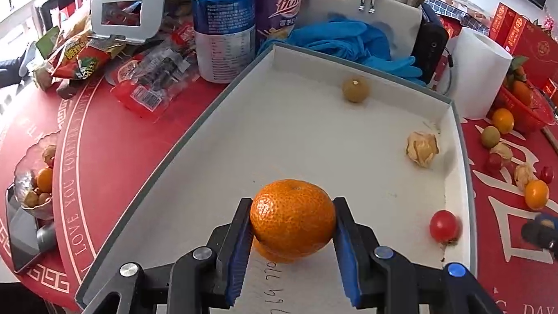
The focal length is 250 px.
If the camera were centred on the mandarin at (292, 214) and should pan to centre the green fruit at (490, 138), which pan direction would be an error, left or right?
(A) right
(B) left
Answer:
B
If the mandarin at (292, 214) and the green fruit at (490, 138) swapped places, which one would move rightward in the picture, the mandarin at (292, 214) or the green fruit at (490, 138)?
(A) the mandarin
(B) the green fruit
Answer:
A
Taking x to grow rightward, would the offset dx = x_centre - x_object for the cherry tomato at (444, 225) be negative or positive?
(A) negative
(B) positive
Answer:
A
